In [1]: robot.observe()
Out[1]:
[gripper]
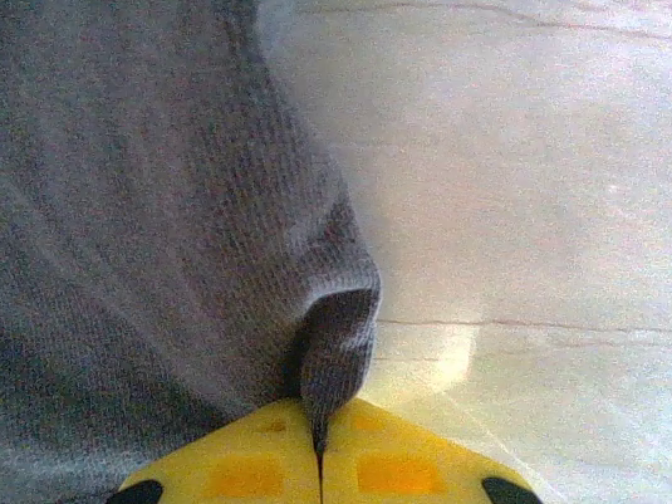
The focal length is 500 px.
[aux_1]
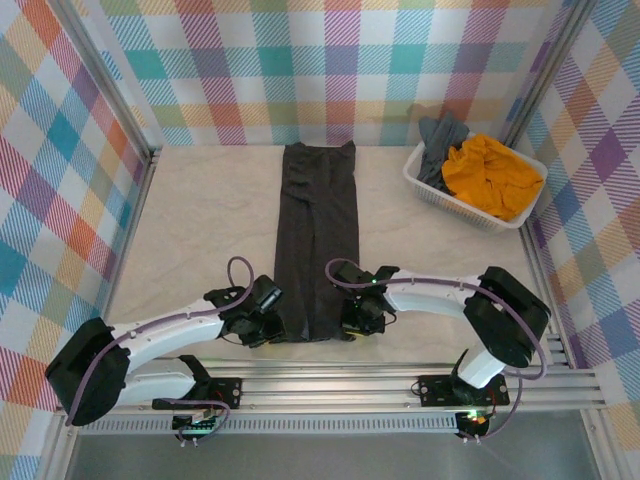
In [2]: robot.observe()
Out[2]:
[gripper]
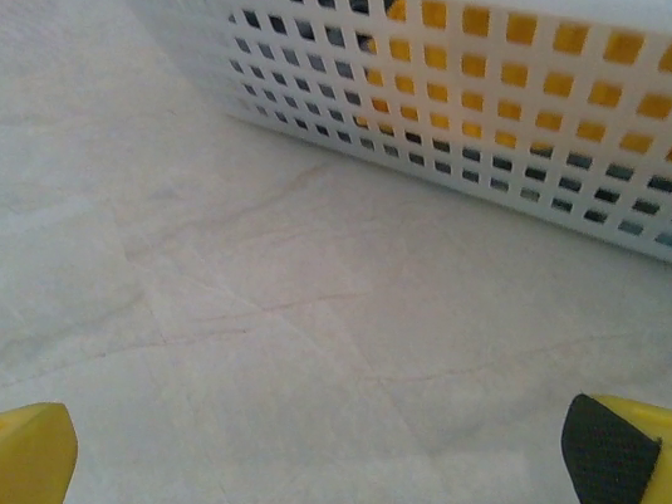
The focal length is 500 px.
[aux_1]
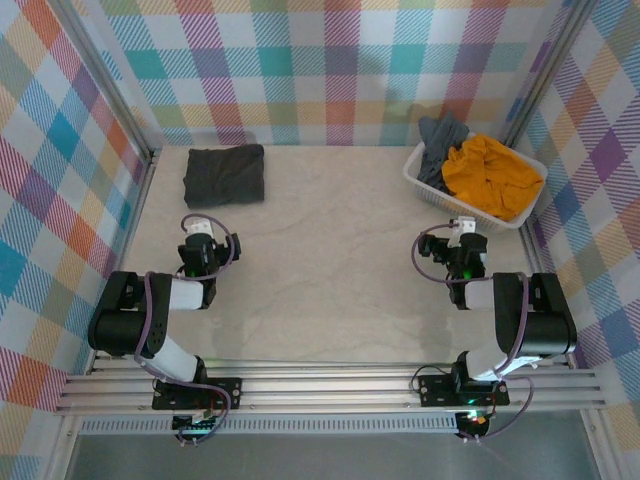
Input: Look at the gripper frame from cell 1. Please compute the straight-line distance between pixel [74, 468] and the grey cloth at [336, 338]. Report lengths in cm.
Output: About 6.9 cm.
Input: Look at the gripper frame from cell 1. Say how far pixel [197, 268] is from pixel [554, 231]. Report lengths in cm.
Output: About 5.2 cm.
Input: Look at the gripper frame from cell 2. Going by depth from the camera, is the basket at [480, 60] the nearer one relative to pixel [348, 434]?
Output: Yep.
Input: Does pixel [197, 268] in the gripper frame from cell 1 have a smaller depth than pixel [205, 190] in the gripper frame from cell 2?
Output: Yep.
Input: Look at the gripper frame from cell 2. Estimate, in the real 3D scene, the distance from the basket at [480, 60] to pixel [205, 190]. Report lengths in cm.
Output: About 13.3 cm.
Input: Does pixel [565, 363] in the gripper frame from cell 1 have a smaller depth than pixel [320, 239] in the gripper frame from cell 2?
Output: Yep.
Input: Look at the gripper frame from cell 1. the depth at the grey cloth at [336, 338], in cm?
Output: About 7.8 cm.
